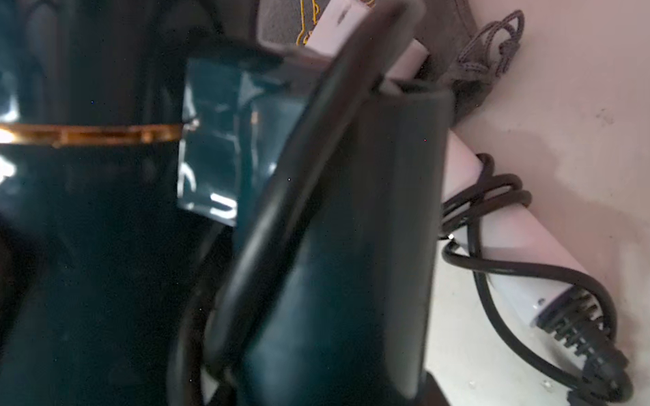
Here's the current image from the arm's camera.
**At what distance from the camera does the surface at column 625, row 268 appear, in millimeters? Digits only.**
198

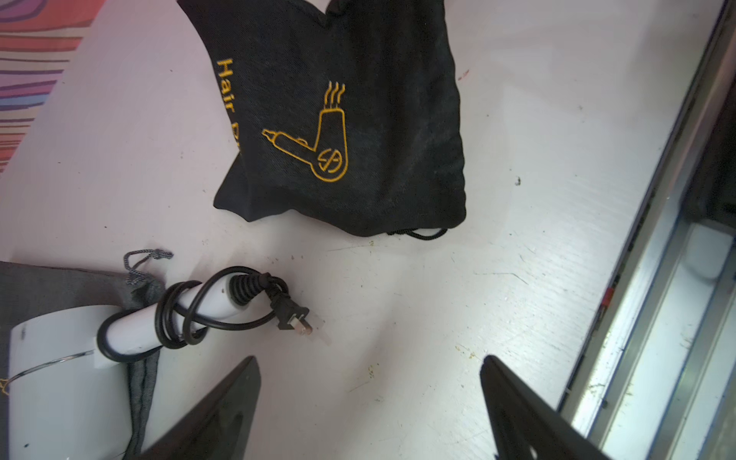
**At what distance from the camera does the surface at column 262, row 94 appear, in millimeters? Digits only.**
193

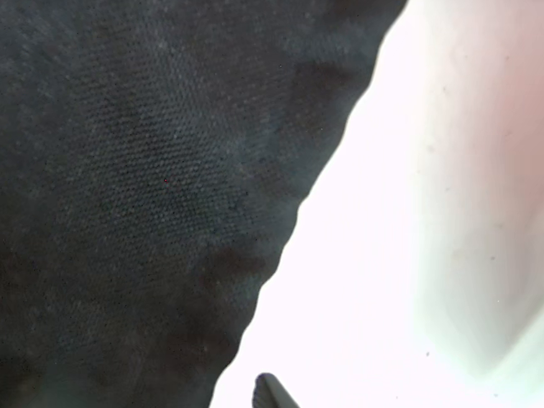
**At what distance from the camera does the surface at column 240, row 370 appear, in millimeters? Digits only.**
128

